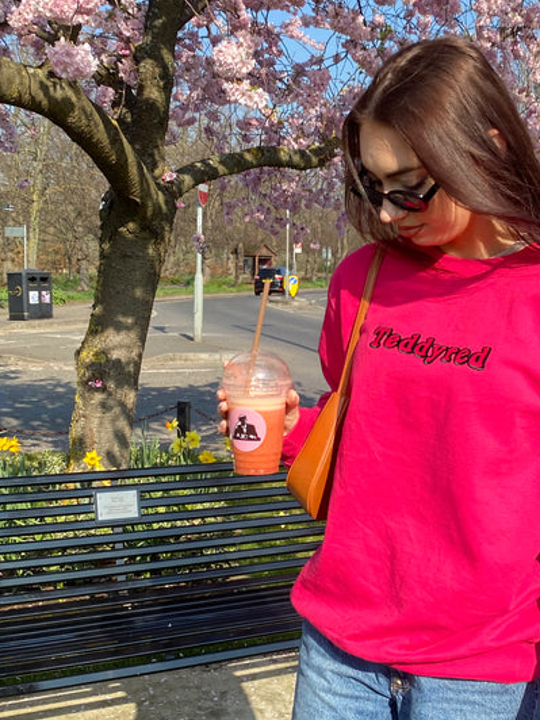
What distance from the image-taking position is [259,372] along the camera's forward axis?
2.15 metres

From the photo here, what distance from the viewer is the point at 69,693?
12.2 feet

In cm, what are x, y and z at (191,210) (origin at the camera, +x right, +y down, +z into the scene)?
(-237, -458, 2847)

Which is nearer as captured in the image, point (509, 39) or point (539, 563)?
point (539, 563)

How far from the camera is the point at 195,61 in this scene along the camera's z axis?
8176 mm

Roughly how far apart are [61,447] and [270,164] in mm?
3376

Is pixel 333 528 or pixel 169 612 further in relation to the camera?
pixel 169 612

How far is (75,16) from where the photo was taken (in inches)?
186

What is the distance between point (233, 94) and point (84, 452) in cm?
248

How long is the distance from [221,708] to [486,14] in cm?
593

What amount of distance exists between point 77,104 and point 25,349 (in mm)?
13476

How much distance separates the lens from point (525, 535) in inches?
55.0

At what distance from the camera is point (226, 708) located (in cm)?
353

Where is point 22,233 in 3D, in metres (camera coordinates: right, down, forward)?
(-6.14, -3.14, 23.45)

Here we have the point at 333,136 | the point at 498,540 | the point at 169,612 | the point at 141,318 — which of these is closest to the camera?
the point at 498,540

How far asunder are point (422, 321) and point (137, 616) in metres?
2.45

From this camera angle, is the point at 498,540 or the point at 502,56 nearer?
the point at 498,540

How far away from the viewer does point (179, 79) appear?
8.59 m

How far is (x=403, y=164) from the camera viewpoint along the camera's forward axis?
4.92ft

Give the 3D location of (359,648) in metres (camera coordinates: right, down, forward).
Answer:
(0.15, 0.47, 1.45)

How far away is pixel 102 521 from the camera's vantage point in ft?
12.1

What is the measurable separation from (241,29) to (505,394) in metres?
6.15

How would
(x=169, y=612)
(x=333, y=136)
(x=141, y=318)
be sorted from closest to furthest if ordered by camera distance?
(x=169, y=612), (x=141, y=318), (x=333, y=136)
